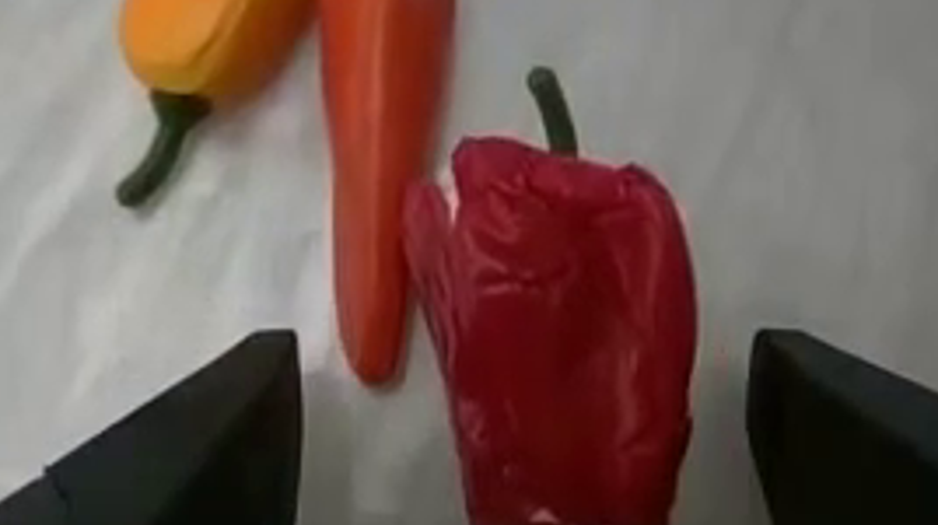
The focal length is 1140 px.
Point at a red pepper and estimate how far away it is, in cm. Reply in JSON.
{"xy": [547, 260], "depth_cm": 9.3}
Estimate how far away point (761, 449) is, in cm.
10.6
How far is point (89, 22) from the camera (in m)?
0.129
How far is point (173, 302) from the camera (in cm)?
11.9
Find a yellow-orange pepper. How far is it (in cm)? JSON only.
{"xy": [215, 15], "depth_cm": 11.6}
